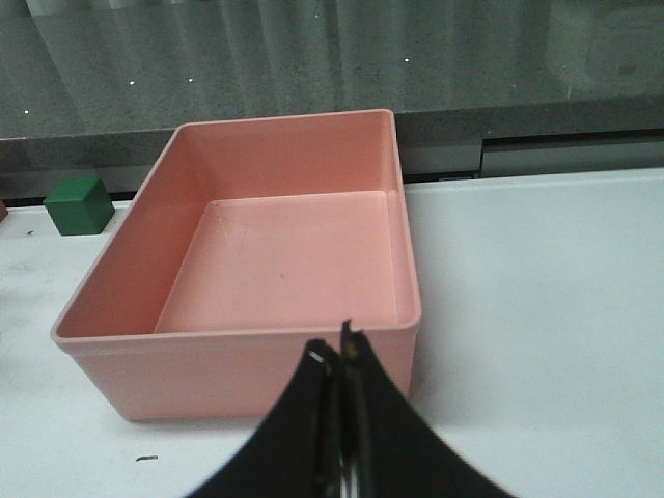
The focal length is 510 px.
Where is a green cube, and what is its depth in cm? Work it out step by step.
Pixel: (79, 206)
Edges: (66, 180), (93, 234)
Size in the image = √((93 − 66)² + (234 − 180)²) = 60 px
Actual size ≈ 7.1 cm
Depth = focal length × actual size / size in the image = 510 × 7.1 / 60 = 60.4 cm
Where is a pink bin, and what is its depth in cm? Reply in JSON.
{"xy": [261, 236], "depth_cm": 55.8}
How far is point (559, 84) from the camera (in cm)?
58.4
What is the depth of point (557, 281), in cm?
46.8
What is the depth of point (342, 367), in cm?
9.7
